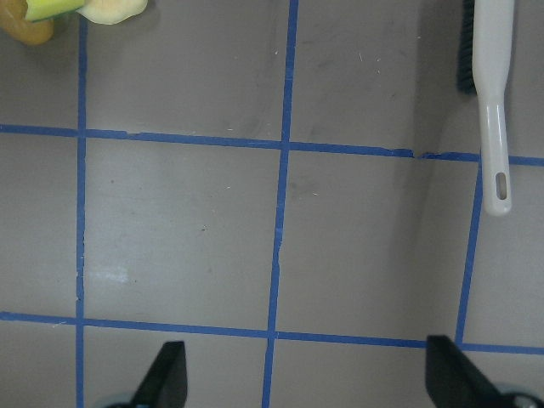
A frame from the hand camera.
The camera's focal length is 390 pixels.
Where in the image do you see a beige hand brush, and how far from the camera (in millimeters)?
(494, 102), 406 mm
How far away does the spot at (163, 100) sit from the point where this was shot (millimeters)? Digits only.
465
